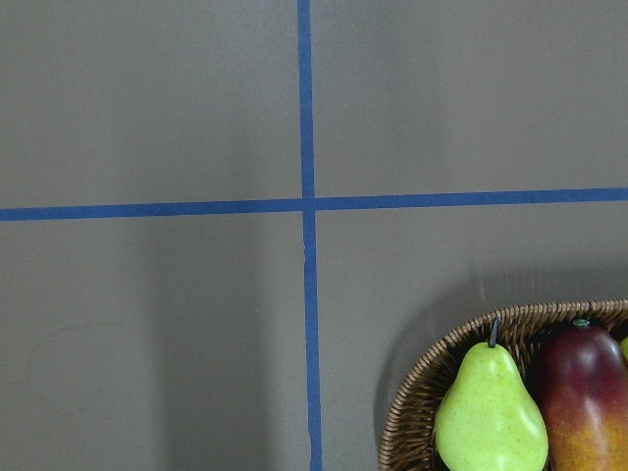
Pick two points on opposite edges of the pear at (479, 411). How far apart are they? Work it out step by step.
Physical size ≈ 6.5 cm
Edges: (434, 431), (526, 391)
Size in pixels = √((526 − 434)² + (431 − 391)²) = 100 px
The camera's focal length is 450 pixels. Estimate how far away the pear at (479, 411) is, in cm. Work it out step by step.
Distance = focal length × physical size ÷ size in pixels = 450 × 6.5 ÷ 100 = 29.2 cm
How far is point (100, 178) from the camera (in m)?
0.36
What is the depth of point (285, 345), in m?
0.36
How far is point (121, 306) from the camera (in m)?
0.36
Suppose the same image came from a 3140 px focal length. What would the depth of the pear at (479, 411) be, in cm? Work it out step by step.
Distance = focal length × physical size ÷ size in pixels = 3140 × 6.5 ÷ 100 = 204.1 cm
